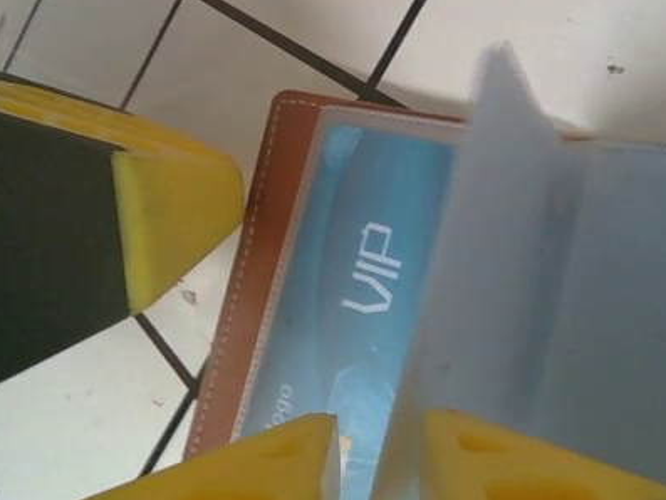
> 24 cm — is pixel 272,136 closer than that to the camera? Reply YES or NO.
YES.
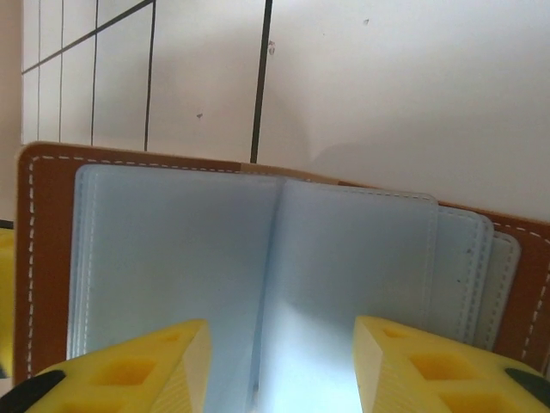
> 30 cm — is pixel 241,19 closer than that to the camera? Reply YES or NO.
YES.
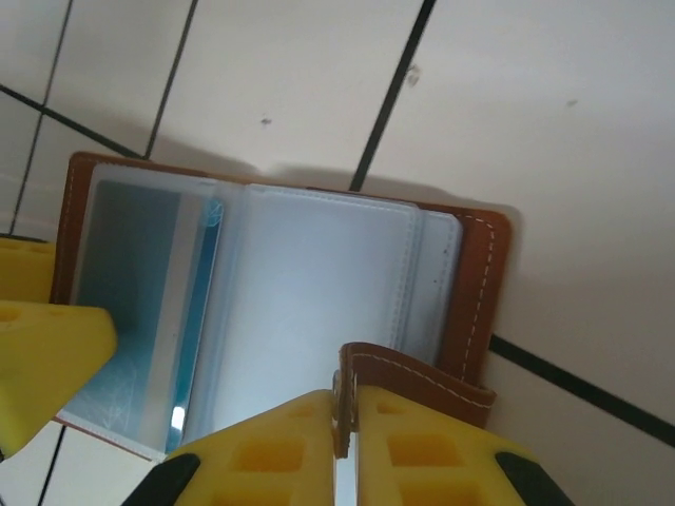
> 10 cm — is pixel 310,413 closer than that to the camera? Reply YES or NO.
YES.
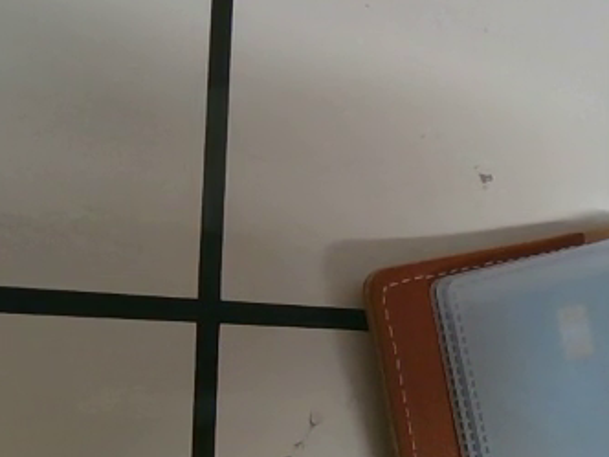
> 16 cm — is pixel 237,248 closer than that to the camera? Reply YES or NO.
YES.
